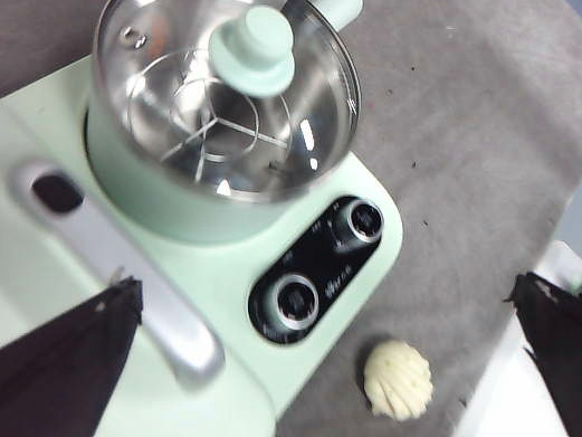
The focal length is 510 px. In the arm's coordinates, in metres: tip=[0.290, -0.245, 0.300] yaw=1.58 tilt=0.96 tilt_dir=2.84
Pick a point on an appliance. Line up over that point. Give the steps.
Appliance: at (268, 266)
Where the gripper would land: (205, 385)
Error right in the image ≈ 0.043 m
Error up in the image ≈ 0.084 m
Image right, in the arm's axes = (cos(yaw), sin(yaw)) = (cos(1.58), sin(1.58)) = (-0.009, 1.000)
Image up, in the arm's axes = (-sin(yaw), cos(yaw)) = (-1.000, -0.009)
Move = error right × image right + error up × image up = 0.043 × (-0.009, 1.000) + 0.084 × (-1.000, -0.009) = (-0.084, 0.042) m
Target = tip + move = (0.290, -0.245) + (-0.084, 0.042) = (0.206, -0.203) m
Distance to move = √((-0.084)² + 0.042²) = 0.094 m
Lined up already (within 0.02 m)? 0.094 ≥ 0.02, so no
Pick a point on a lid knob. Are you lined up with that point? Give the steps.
Lid knob: at (250, 46)
Where the gripper would land: (205, 385)
Error right in the image ≈ -0.010 m (measured in the arm's xy plane; from this camera angle, the point appears right of the landing spot)
Error up in the image ≈ 0.149 m
Image right, in the arm's axes = (cos(yaw), sin(yaw)) = (cos(1.58), sin(1.58)) = (-0.009, 1.000)
Image up, in the arm's axes = (-sin(yaw), cos(yaw)) = (-1.000, -0.009)
Move = error right × image right + error up × image up = -0.010 × (-0.009, 1.000) + 0.149 × (-1.000, -0.009) = (-0.149, -0.011) m
Target = tip + move = (0.290, -0.245) + (-0.149, -0.011) = (0.141, -0.256) m
Distance to move = √((-0.149)² + (-0.011)²) = 0.149 m
Lined up (within 0.02 m)? 0.149 ≥ 0.02, so no
